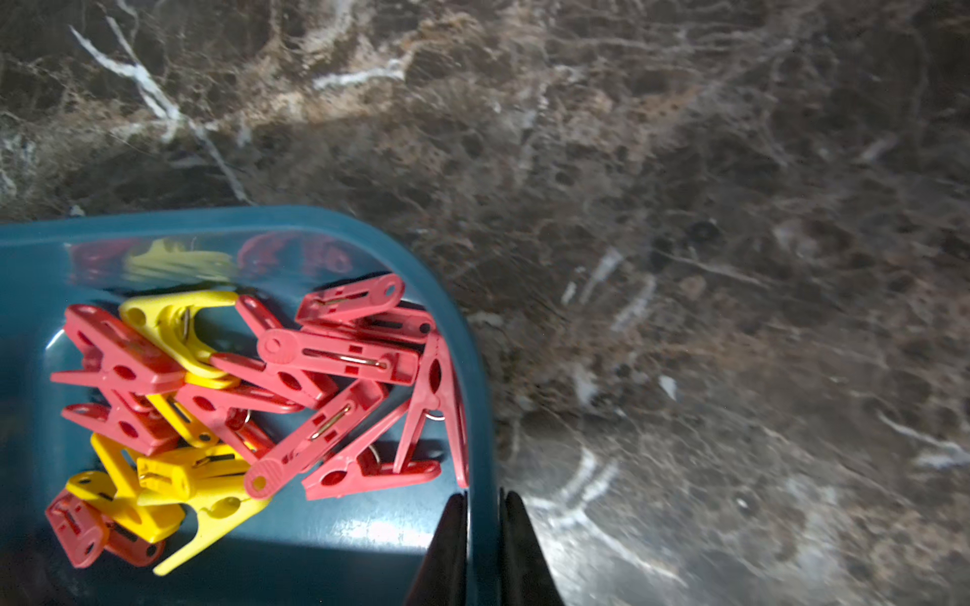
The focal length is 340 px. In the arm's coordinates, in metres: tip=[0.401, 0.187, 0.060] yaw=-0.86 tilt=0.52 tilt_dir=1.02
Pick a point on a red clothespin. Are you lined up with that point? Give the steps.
Red clothespin: at (436, 390)
Where the gripper would land: (481, 505)
Gap right in the image: about -0.023 m
Gap up in the image: about 0.024 m
Image right, in the arm's axes = (cos(yaw), sin(yaw)) = (cos(-0.86), sin(-0.86)) = (0.652, -0.758)
Image up, in the arm's axes = (-sin(yaw), cos(yaw)) = (0.758, 0.652)
Move = gap right * image right + gap up * image up = -0.023 * (0.652, -0.758) + 0.024 * (0.758, 0.652) = (0.003, 0.033) m
Goal = tip + move = (0.401, 0.187) + (0.003, 0.033) = (0.404, 0.220) m
Length of the move = sqrt(0.003^2 + 0.033^2) = 0.033 m
Lined up (within 0.02 m)? 0.033 >= 0.02, so no
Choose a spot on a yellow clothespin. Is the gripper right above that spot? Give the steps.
Yellow clothespin: at (112, 489)
Where the gripper would land: (481, 505)
Gap right in the image: about -0.179 m
Gap up in the image: about -0.025 m, after correcting for the viewing angle (in raw pixels, the point is above the landing spot)
Image right, in the arm's axes = (cos(yaw), sin(yaw)) = (cos(-0.86), sin(-0.86)) = (0.652, -0.758)
Image up, in the arm's axes = (-sin(yaw), cos(yaw)) = (0.758, 0.652)
Move = gap right * image right + gap up * image up = -0.179 * (0.652, -0.758) + (-0.025) * (0.758, 0.652) = (-0.136, 0.119) m
Goal = tip + move = (0.401, 0.187) + (-0.136, 0.119) = (0.265, 0.306) m
Length of the move = sqrt((-0.136)^2 + 0.119^2) = 0.181 m
Lined up (within 0.02 m)? 0.181 >= 0.02, so no
